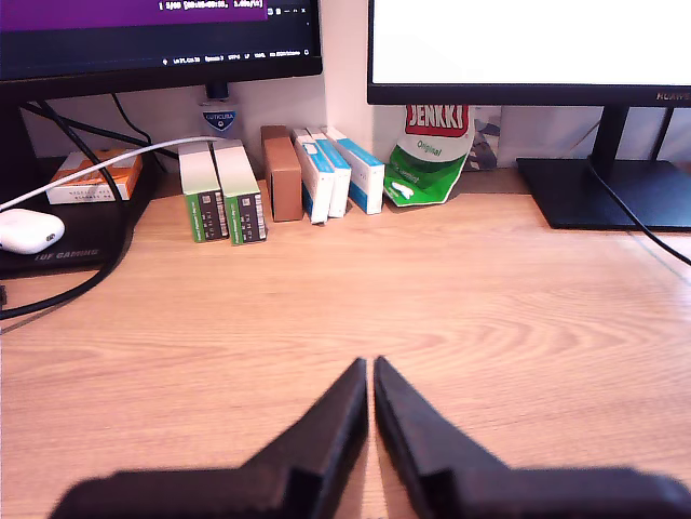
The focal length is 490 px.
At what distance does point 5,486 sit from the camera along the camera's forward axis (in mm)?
235

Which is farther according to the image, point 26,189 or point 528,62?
point 26,189

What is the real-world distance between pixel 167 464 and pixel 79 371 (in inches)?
3.98

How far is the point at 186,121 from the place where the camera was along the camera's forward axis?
0.563 m

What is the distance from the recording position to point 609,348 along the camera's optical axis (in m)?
0.317

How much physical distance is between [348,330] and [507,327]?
0.109 metres

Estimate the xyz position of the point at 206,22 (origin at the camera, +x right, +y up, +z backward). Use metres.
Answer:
(-0.133, 0.218, -0.433)

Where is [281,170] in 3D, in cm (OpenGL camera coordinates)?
(-7.1, 9.3, -45.6)

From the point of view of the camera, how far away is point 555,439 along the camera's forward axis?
257mm

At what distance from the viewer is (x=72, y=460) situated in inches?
9.82

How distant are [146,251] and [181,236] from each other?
0.119 feet

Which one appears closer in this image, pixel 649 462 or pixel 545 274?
pixel 649 462

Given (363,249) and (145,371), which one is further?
(363,249)

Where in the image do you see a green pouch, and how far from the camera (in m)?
(427, 162), 0.557 m

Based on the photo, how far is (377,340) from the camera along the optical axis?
12.69 inches

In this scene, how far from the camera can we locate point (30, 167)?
513 mm

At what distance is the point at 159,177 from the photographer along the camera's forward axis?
1.886 ft

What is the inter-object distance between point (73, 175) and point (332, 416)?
0.465 m
